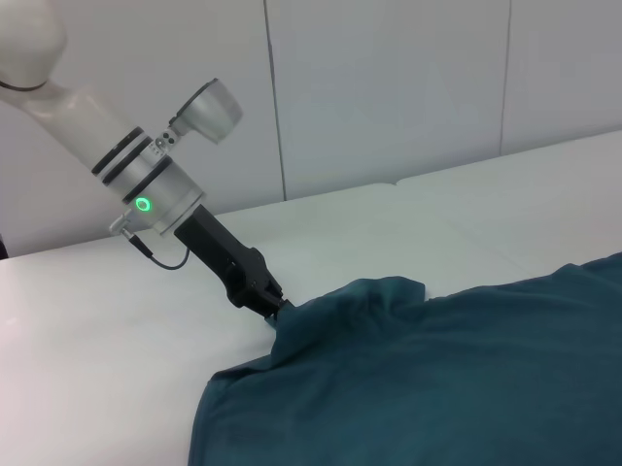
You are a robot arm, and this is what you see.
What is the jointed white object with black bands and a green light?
It is a robotic arm.

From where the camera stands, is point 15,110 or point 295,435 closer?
Point 295,435, I think.

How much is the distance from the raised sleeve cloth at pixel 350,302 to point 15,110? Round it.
Around 46 centimetres, point to point.

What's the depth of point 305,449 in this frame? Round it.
43 centimetres or so.

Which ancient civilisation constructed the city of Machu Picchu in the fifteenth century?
The Inca civilisation constructed Machu Picchu.

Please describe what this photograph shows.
A white and black robotic arm with a glowing green ring reaches down to a dark teal cloth spread on a white surface, with pale panels behind it.

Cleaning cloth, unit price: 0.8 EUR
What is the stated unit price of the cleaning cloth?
0.8 EUR

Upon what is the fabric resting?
A white tabletop.

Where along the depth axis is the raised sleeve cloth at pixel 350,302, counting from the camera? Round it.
Close to 56 centimetres.

